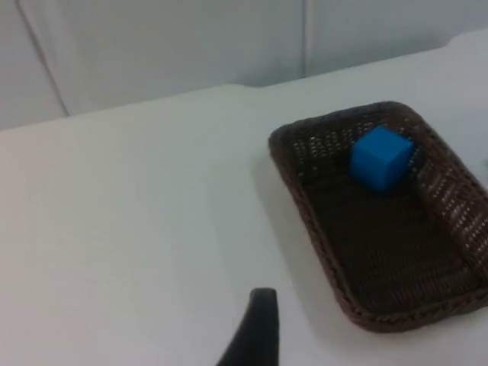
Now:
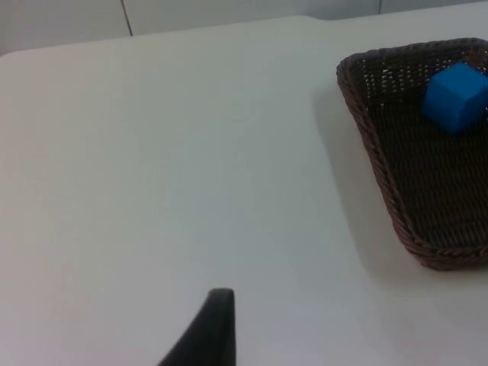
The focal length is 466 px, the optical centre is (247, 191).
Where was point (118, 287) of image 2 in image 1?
out of view
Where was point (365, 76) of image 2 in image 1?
[295, 145]
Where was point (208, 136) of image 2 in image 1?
[151, 214]
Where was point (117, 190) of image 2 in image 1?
[60, 281]
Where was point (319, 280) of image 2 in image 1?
hidden
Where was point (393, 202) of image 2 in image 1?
[331, 273]
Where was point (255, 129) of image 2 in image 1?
[196, 202]
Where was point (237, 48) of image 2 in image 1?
[173, 120]
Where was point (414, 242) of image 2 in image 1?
[354, 311]
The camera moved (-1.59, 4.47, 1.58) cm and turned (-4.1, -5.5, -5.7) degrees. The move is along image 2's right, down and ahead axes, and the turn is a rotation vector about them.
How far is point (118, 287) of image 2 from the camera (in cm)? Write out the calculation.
In image 1: out of view, so can't triangulate
Depth by eye ≈ 44.9 cm
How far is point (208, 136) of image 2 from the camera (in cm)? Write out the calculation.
In image 1: (151, 214)
Lens distortion: small
Without the rotation = (151, 214) rotated by (4.1, 5.5, 5.7) degrees = (197, 173)
Shift in y = 173 - 136 = 37 px
Pixels from centre = 173 - 191 = -18 px
Depth = (focal length × move down - pixels from centre × move ahead) / shift = (466 × 4.47 - (-18) × 1.58) / 37 = (2083.02 - (-28.44)) / 37 = 2111.46 / 37 = 57.1 cm
